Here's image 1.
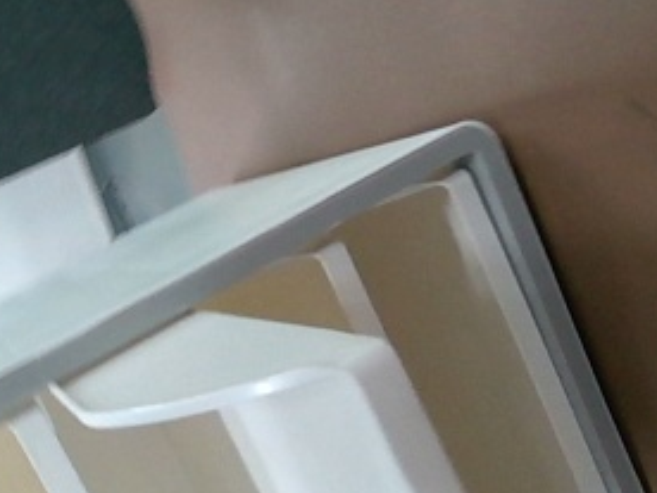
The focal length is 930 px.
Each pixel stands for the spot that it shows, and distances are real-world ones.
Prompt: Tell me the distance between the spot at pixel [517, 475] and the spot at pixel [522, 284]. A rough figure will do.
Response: 10 centimetres.

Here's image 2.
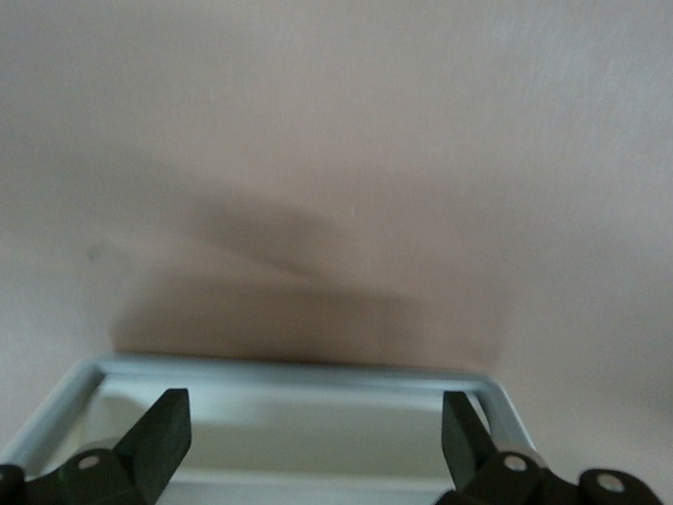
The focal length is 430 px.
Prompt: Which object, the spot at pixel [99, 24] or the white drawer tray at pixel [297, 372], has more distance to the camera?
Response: The white drawer tray at pixel [297, 372].

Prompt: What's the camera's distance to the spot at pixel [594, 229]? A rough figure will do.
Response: 25 centimetres.

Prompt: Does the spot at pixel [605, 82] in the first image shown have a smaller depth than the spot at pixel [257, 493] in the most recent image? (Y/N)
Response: N.

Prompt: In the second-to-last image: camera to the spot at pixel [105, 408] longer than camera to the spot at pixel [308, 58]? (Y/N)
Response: N.

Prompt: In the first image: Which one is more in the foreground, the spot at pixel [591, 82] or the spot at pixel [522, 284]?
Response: The spot at pixel [591, 82].

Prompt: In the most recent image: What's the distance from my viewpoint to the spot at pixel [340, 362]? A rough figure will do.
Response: 30 centimetres.

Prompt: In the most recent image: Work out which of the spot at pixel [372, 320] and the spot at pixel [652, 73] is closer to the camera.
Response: The spot at pixel [652, 73].

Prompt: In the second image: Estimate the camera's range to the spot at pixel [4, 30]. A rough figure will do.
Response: 21 centimetres.

